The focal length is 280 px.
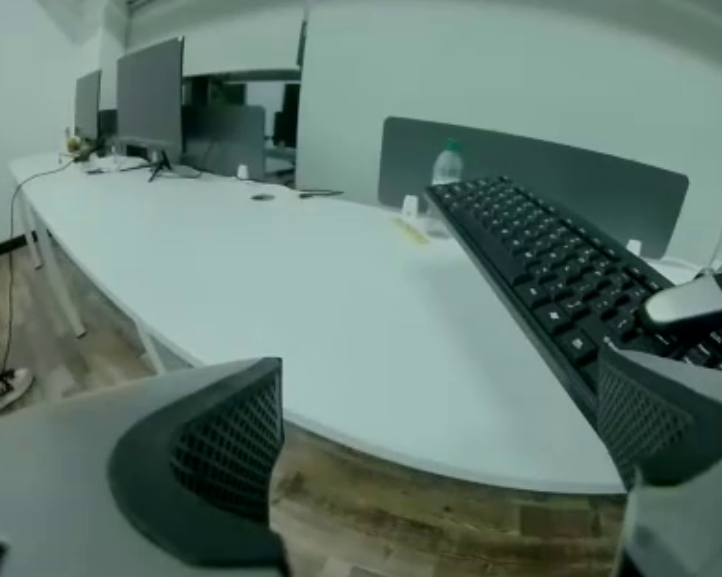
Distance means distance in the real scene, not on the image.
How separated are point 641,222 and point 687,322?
0.60 m

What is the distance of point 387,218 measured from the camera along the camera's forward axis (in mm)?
710

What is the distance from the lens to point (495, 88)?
0.66 metres

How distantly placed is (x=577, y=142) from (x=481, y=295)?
69.0 centimetres

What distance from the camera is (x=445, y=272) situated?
484 millimetres

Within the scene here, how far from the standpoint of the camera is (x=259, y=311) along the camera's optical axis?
1.278 feet

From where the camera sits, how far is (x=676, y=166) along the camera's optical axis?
0.48 metres

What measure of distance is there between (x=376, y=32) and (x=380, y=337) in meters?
1.03

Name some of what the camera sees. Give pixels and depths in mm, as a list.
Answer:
- keyboard [570,268]: 206 mm

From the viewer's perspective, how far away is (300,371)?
0.31 meters

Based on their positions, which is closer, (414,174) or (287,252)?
(287,252)

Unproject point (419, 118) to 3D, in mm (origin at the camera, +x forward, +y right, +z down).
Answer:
(829, 175, -577)

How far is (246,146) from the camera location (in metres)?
0.87

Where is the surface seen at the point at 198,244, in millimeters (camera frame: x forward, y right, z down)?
(542, -317, -70)

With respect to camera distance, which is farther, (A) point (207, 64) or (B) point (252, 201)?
(A) point (207, 64)

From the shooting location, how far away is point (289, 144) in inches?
44.49

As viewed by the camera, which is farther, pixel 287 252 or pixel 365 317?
pixel 287 252

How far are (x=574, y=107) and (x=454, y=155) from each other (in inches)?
20.90
